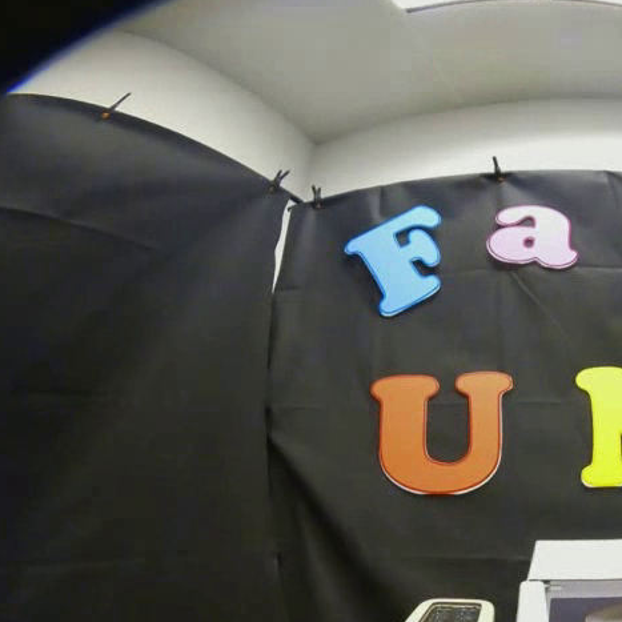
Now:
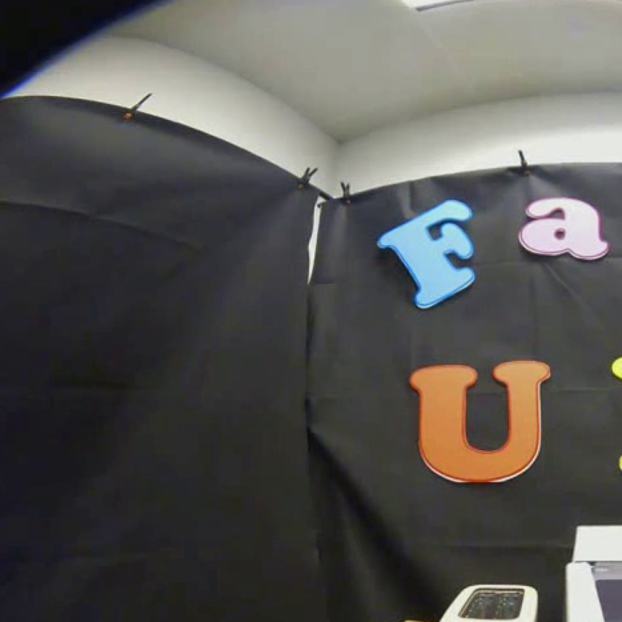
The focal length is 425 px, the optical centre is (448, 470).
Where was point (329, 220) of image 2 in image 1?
[298, 224]
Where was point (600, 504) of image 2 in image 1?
[559, 517]
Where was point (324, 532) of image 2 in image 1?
[284, 541]
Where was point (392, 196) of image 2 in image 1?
[362, 201]
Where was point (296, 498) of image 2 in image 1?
[256, 507]
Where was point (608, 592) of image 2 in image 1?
[560, 611]
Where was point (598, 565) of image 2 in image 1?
[553, 583]
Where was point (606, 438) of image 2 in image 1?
[568, 451]
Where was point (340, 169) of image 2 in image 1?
[314, 172]
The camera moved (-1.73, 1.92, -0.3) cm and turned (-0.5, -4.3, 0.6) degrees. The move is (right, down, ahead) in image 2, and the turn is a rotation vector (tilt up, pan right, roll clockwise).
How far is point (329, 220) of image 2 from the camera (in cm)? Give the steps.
Same point in image 1: (298, 224)
Lens distortion: too large to triangulate
Depth by eye ≈ 96.6 cm
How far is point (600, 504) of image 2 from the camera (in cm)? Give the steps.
Same point in image 1: (559, 517)
Lens distortion: too large to triangulate
Depth by eye ≈ 82.6 cm
